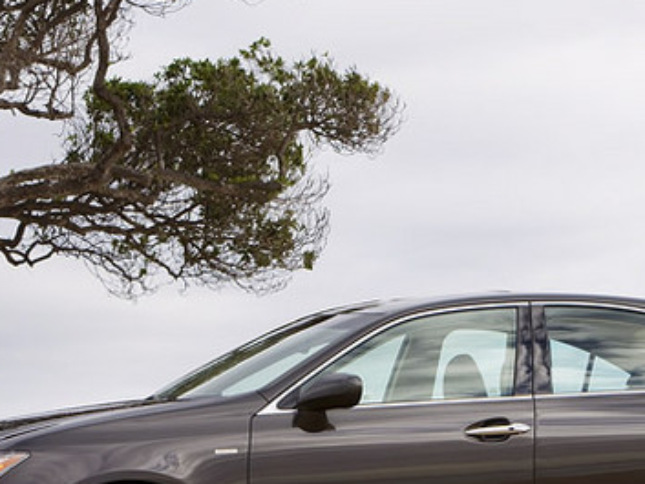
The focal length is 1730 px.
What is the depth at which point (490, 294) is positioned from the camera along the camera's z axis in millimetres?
8562

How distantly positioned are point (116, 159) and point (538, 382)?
10.8 meters

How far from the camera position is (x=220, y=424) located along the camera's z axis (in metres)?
7.93

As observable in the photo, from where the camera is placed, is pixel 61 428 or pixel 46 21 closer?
pixel 61 428

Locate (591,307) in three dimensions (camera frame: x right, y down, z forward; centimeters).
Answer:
(134, 33, 861)

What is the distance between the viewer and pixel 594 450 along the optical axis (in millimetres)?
8193

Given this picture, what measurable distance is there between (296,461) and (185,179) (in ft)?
38.0

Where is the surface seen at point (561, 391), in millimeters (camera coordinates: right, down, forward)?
(1163, 728, 8349)

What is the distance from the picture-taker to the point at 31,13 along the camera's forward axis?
1982 cm

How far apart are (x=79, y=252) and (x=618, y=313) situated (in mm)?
12516

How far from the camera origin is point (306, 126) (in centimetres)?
2056

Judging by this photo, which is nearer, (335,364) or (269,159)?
(335,364)

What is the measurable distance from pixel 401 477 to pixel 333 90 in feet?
41.8

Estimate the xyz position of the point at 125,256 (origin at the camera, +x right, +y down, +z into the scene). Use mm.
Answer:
(-2325, 176, 20645)

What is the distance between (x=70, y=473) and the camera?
7.74 m

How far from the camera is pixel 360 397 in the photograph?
315 inches

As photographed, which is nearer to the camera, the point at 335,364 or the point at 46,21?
the point at 335,364

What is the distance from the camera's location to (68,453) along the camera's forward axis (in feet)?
25.6

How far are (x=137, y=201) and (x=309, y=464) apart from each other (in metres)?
11.8

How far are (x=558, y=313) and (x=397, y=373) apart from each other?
0.90m

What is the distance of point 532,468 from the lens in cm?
812
